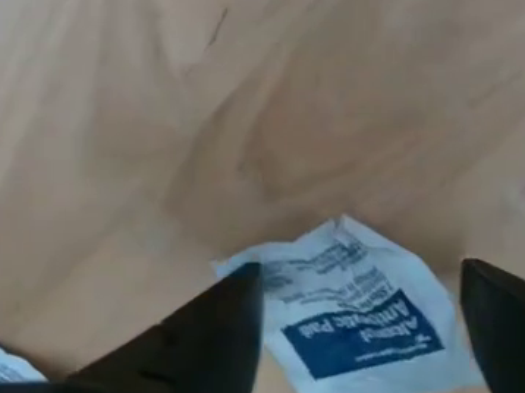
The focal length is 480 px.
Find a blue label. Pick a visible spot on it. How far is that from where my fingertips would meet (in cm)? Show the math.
Where the fingertips would meet: at (359, 277), depth ~ 11.0 cm
Blue label: at (346, 314), depth ~ 11.1 cm
Ahead = object depth - fingertip depth = 11.1 - 11.0 = 0.1 cm
Right of the fingertips ~ -0.3 cm
Down from the fingertips ~ 0.9 cm
Distance = sqrt(ahead**2 + right**2 + down**2) = sqrt(0.1**2 + (-0.3)**2 + 0.9**2) = 1.0 cm
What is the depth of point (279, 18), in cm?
9.0
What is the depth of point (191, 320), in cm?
7.6
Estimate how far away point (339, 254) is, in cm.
10.6
